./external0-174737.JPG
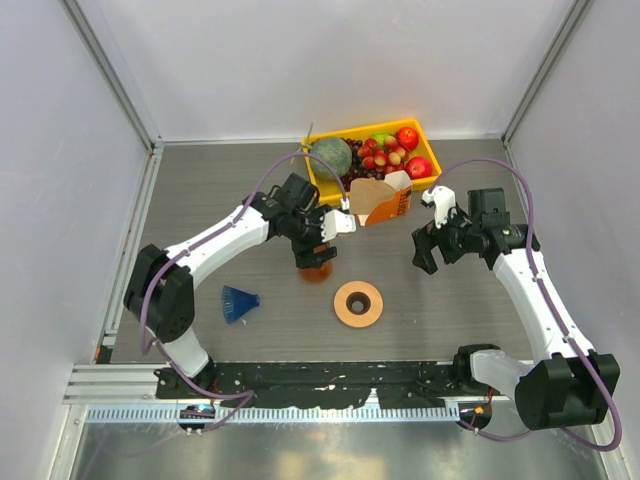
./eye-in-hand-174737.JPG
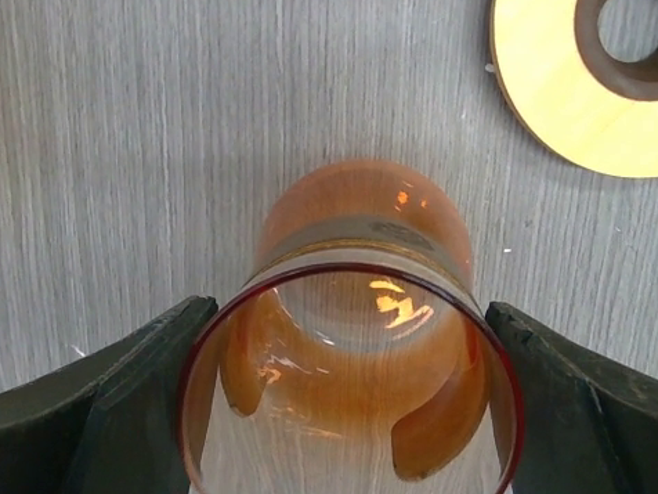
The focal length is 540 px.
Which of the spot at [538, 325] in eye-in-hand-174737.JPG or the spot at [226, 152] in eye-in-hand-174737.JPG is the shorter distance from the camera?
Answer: It's the spot at [538, 325] in eye-in-hand-174737.JPG.
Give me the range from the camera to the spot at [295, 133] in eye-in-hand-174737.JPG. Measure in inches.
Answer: About 9.5 inches from the camera.
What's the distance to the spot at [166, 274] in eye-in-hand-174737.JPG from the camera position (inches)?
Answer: It's 10.5 inches away.
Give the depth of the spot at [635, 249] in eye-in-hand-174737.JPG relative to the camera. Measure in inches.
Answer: I'd estimate 9.3 inches.
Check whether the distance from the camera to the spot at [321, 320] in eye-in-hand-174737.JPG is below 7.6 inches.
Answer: No.
